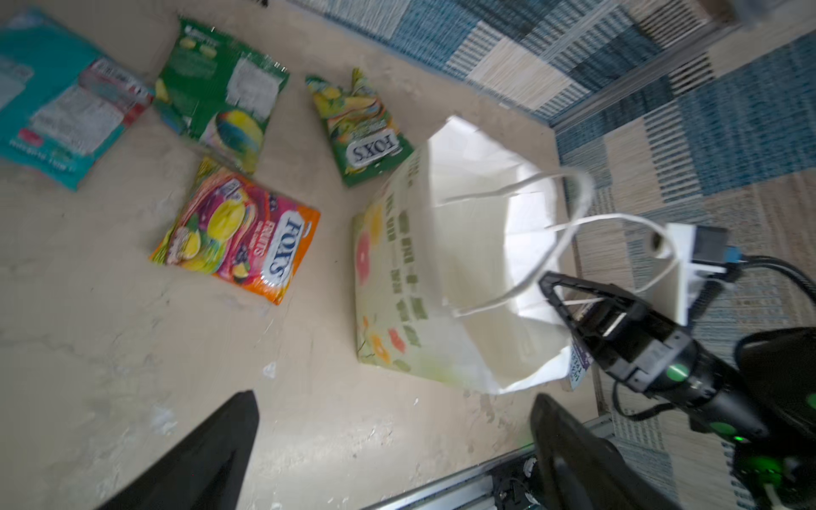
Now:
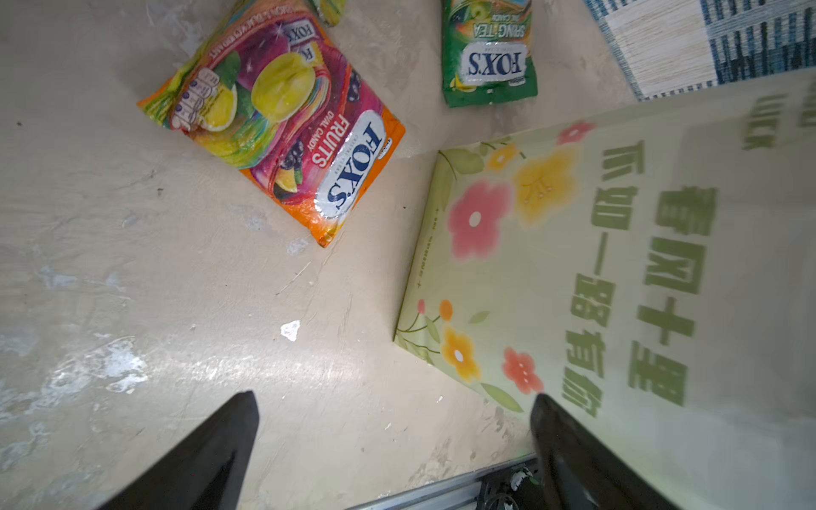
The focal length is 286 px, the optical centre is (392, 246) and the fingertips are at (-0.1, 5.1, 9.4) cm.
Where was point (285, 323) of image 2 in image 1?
[265, 365]
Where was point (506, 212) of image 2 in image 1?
[371, 245]
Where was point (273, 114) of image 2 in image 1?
[222, 237]
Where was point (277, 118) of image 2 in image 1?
[225, 238]
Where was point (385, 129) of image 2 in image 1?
[302, 217]
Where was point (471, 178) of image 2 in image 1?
[360, 231]
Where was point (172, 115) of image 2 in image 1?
[167, 257]
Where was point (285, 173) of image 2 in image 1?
[237, 267]
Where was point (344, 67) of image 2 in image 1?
[262, 194]
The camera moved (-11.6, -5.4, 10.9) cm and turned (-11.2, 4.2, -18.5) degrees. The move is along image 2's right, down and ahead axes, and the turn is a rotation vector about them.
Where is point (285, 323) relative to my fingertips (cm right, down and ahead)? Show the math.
Same point in image 1: (265, 365)
Lens distortion: small, but non-square pixels can throw off triangulation
Estimated depth ~ 24.7 cm
Right of the camera ~ -9.2 cm
Down from the camera ~ 6.2 cm
Offset = (right, down, depth) - fingertips = (-9.2, 6.2, 24.7) - (-0.1, 5.1, 9.4) = (-9.1, 1.1, 15.3) cm
Between the fingers? no
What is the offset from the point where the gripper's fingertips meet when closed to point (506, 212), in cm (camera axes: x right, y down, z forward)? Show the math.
Same point in image 1: (371, 245)
Lens distortion: small
Corrected for the turn = (371, 245) rotated by (11.2, -4.2, 18.5) degrees = (360, 179)
Parallax in x = 360 - 506 = -146 px
Pixels from centre = 360 - 392 = -32 px
Depth = (focal length * move right - pixels from centre * move ahead) / parallax = (286 * (-11.6) - (-32) * 10.9) / (-146) = (-3317.6 - (-348.8)) / (-146) = -2968.8 / (-146) = 20.3 cm
Right of the camera ~ 8.2 cm
Down from the camera ~ -2.3 cm
Offset = (right, down, depth) - fingertips = (8.2, -2.3, 20.3) - (-0.1, 5.1, 9.4) = (8.3, -7.4, 10.9) cm
Between the fingers? no
